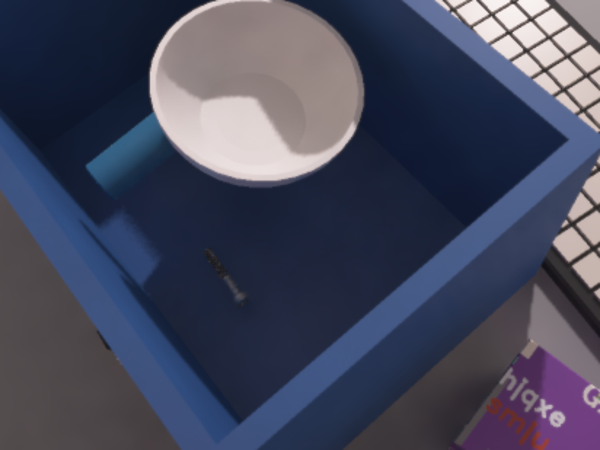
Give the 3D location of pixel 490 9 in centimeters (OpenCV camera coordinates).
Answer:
(13.3, -15.1, 49.8)

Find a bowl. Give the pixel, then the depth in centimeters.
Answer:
[257, 91], 39.4 centimeters

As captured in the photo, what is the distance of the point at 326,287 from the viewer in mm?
452

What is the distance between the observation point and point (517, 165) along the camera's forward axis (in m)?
0.340

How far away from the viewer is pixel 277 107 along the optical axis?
0.392m

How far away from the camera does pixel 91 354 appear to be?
1.501 feet

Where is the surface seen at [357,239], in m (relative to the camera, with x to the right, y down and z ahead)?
(0.037, 0.009, 0.461)

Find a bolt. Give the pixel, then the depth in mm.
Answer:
(227, 280), 452 mm

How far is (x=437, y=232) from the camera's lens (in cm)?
45.6

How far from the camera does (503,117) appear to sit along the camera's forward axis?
0.320 m

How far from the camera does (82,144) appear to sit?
1.683 feet

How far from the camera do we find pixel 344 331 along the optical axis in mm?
440
